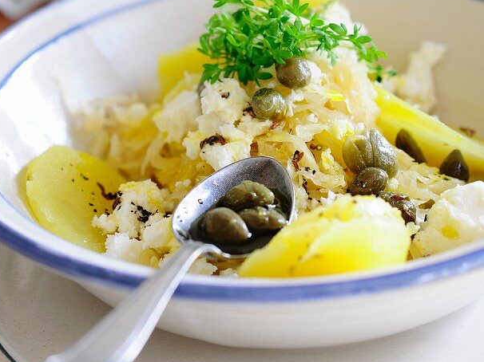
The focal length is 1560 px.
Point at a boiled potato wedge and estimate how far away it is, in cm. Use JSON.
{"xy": [334, 242], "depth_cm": 46.0}
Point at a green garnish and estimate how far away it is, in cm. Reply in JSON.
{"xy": [271, 33], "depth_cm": 54.5}
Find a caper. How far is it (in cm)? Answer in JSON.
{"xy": [247, 196], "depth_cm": 50.9}
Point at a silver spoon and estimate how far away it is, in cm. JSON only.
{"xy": [161, 286], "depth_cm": 44.4}
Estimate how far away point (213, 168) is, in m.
0.532
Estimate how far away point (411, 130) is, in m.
0.560
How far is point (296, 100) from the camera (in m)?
0.541
